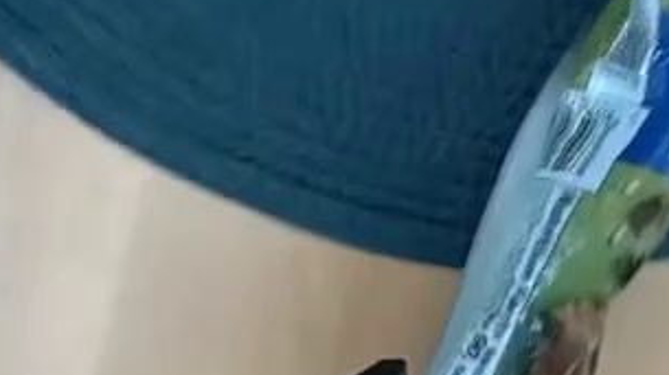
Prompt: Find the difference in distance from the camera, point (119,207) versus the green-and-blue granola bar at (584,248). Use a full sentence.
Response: Along the optical axis, point (119,207) is offset behind the green-and-blue granola bar at (584,248) by 3.8 centimetres.

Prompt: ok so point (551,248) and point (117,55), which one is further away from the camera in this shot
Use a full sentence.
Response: Of point (551,248) and point (117,55), the one sitting further away is point (117,55).

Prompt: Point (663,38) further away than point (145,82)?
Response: No.

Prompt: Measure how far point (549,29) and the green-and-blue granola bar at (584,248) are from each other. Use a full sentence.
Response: The 3D distance between point (549,29) and the green-and-blue granola bar at (584,248) comes to 5.2 centimetres.

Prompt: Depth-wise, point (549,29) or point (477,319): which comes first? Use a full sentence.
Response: Weighing point (549,29) against point (477,319) for camera distance, the nearer is point (477,319).

